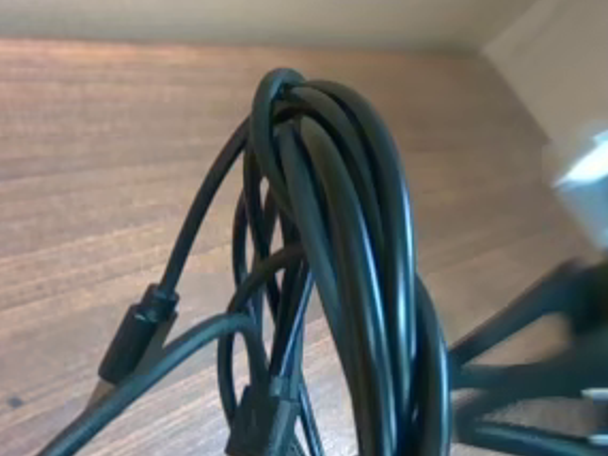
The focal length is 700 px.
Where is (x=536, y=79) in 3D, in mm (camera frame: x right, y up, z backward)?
(320, 204, -920)

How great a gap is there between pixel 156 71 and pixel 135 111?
0.05 meters

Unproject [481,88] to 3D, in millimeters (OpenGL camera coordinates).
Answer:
(229, 180, -874)

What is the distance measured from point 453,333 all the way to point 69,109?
31.1 cm

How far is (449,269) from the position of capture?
1.912 feet

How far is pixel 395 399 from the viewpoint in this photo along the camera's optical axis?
0.257 feet

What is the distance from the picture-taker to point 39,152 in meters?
0.40

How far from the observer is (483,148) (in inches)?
30.13

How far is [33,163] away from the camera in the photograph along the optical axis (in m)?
0.40

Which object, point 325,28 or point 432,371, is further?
point 325,28

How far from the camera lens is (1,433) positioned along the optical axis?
0.31 metres

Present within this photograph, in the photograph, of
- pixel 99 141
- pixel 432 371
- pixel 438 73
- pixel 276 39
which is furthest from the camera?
pixel 438 73

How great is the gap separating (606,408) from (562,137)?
73.6 cm

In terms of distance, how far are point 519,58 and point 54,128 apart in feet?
2.28

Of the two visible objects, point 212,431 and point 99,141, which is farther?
point 99,141

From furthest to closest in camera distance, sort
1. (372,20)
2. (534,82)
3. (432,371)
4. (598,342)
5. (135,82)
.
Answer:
(534,82)
(372,20)
(135,82)
(598,342)
(432,371)

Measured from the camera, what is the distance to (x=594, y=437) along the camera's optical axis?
247mm

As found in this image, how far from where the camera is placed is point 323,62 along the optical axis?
659mm

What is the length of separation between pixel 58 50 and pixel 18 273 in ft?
0.56

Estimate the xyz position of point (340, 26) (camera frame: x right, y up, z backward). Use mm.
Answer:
(37, 194, -673)

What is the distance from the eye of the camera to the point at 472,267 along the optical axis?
607 mm

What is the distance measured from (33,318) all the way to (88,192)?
3.48 inches

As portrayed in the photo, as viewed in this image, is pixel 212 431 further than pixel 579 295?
Yes
